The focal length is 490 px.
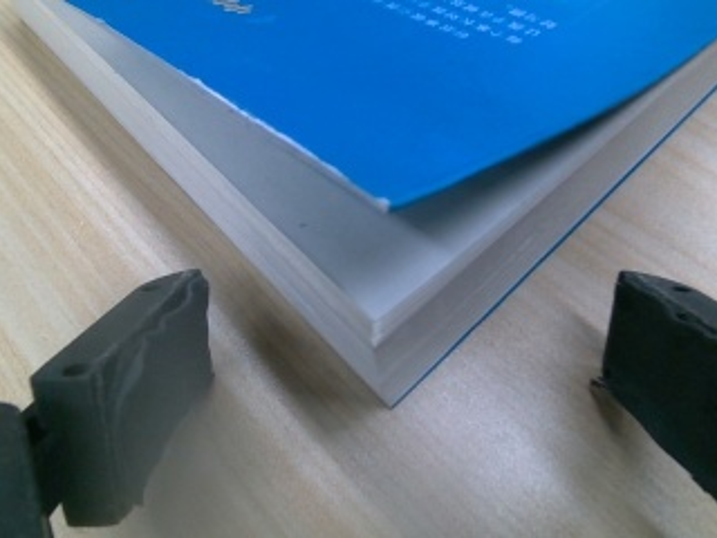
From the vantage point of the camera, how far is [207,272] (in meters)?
0.11

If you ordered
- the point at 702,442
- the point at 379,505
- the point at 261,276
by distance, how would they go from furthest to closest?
the point at 261,276 > the point at 379,505 > the point at 702,442

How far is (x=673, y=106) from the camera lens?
0.407ft

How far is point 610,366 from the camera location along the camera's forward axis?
96 millimetres

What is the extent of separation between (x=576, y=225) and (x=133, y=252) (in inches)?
4.23

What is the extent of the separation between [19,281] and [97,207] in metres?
0.03

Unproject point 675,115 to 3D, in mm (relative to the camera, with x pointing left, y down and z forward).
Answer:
(-85, -41, 128)

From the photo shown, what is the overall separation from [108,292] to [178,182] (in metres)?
0.03

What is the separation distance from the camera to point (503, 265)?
10.1 cm

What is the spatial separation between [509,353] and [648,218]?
0.172 ft

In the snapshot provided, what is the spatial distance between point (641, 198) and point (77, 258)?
14.0 centimetres

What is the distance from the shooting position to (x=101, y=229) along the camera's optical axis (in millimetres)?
120

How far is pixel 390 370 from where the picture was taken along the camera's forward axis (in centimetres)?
9.0

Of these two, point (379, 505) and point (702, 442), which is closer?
point (702, 442)

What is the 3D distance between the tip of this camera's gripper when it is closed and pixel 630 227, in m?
0.06

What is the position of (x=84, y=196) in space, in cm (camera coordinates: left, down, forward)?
(7.0, -1.9, 12.5)

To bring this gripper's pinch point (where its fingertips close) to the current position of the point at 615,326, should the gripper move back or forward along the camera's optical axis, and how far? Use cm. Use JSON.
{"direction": "back", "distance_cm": 2.9}

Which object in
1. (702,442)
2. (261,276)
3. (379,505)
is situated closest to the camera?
(702,442)

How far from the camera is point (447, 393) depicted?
10.0 centimetres

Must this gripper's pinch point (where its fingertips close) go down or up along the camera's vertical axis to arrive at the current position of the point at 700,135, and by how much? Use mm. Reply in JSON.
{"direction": "up", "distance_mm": 43}

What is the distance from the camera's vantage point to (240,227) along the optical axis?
103 millimetres

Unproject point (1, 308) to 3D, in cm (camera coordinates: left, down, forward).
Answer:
(8.1, 0.9, 11.0)

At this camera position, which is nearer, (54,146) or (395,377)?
(395,377)

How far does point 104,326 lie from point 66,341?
0.154ft

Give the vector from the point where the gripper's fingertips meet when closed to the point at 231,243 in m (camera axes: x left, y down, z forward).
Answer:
(0.040, -0.013, 0.005)

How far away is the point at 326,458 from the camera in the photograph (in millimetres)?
94
